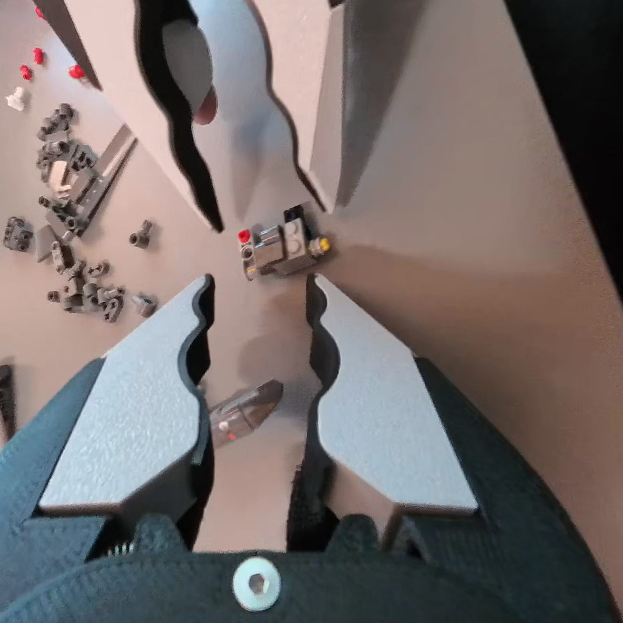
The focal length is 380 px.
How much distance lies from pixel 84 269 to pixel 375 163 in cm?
18.2

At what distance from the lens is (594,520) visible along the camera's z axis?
12.5 centimetres

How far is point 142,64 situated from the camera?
0.118m

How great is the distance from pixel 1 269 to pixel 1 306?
0.094 ft

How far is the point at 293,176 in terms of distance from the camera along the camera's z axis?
0.565 feet

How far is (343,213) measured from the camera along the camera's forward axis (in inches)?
6.39

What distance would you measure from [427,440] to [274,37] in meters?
0.110

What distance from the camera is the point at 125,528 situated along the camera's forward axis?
5.9 cm

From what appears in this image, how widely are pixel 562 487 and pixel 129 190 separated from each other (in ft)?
0.778

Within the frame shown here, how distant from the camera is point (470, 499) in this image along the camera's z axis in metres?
0.067

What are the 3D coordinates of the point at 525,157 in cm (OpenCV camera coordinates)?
(6.9, -5.1, 14.0)

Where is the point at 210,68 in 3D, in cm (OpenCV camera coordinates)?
(-4.6, -10.8, 16.6)

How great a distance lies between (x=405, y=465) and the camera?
0.231ft

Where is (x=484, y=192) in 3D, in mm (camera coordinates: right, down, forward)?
(58, -41, 144)

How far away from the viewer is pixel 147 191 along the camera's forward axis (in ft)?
0.678

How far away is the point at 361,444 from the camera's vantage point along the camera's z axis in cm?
7.3
